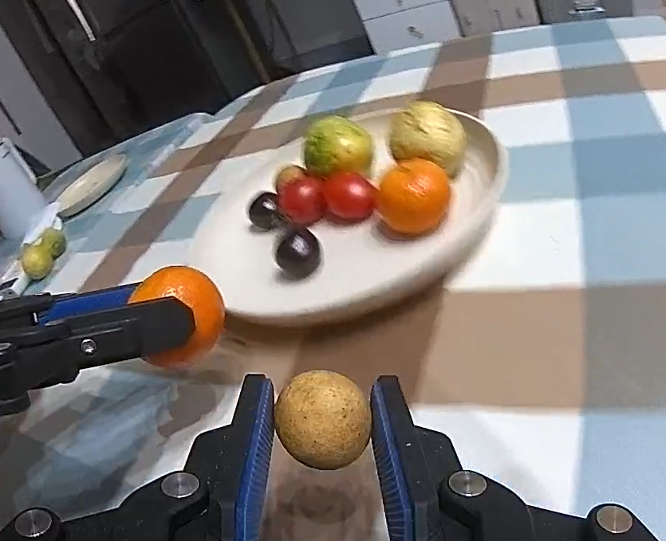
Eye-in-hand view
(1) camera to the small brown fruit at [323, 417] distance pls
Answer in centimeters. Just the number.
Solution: 11.0
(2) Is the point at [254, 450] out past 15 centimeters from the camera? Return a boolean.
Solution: false
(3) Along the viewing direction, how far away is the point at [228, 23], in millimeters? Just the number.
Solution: 2164
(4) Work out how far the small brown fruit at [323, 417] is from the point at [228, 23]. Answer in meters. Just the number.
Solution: 2.460
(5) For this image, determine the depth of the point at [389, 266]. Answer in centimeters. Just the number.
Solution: 25.8
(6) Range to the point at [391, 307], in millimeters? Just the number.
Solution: 239
